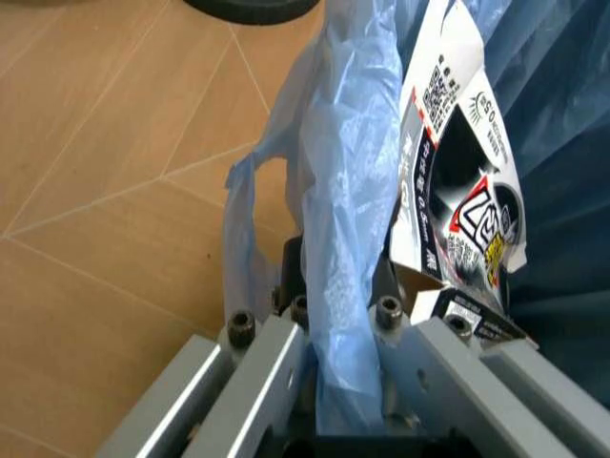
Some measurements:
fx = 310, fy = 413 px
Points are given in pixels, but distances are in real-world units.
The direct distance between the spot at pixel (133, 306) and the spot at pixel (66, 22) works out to 43.3 cm.
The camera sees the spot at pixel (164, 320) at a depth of 40.8 cm.
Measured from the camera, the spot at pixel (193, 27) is 61.1 cm away.
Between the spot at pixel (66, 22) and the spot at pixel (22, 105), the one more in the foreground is the spot at pixel (22, 105).
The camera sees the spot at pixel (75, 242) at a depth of 41.9 cm.
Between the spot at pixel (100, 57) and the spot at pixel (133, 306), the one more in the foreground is the spot at pixel (133, 306).
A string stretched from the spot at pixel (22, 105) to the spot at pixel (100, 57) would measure 13.0 cm.
